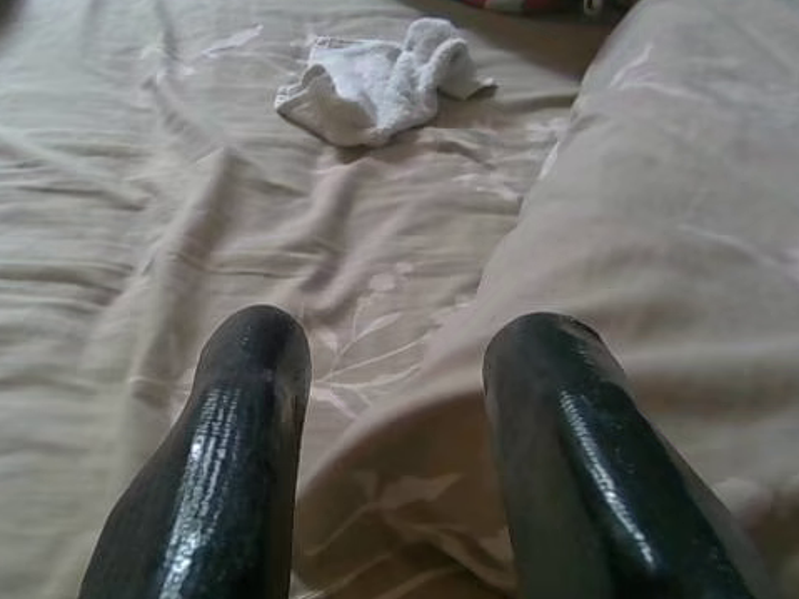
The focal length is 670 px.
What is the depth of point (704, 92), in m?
0.347
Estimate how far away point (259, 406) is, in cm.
7.0
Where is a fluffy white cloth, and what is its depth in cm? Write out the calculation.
Location: (377, 80)
Opposite edges: (291, 121), (460, 37)
Apparent size = √((460 - 291)² + (121 - 37)²) = 189 px
Real size ≈ 14.2 cm
Distance = focal length × real size / apparent size = 670 × 14.2 / 189 = 50.3 cm
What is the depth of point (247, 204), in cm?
41.3
